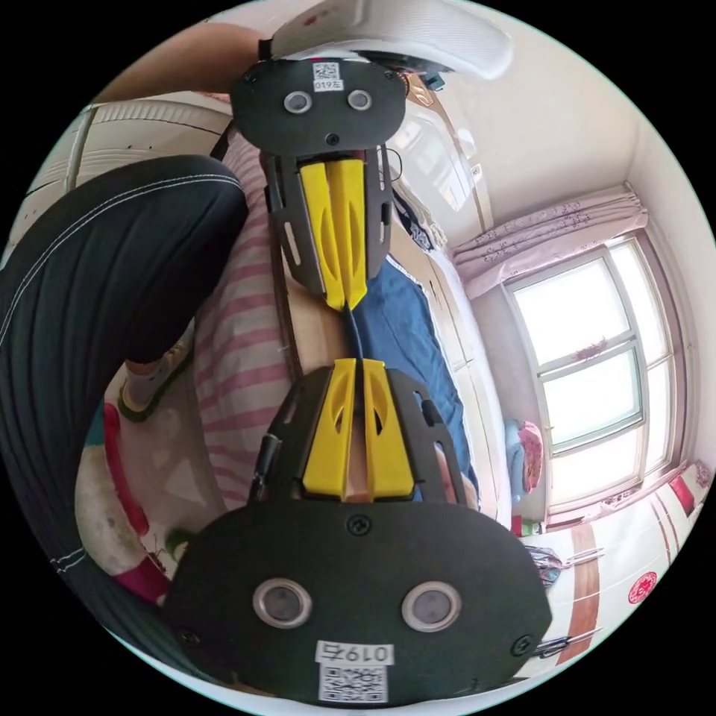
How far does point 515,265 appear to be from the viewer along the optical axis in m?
6.76
